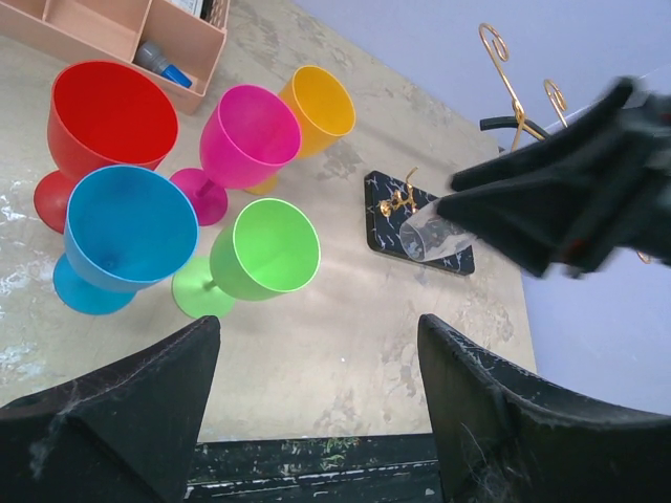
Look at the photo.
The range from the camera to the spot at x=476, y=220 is 25.6 cm.
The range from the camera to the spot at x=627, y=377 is 75.8 cm.
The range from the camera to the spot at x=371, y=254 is 65.1 cm.
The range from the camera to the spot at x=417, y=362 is 64.5 cm.
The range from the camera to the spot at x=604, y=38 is 79.1 cm.
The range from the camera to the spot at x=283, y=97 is 41.8 cm.
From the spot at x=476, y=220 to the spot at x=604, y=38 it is 79.8 cm.
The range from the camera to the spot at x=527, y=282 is 95.2 cm.
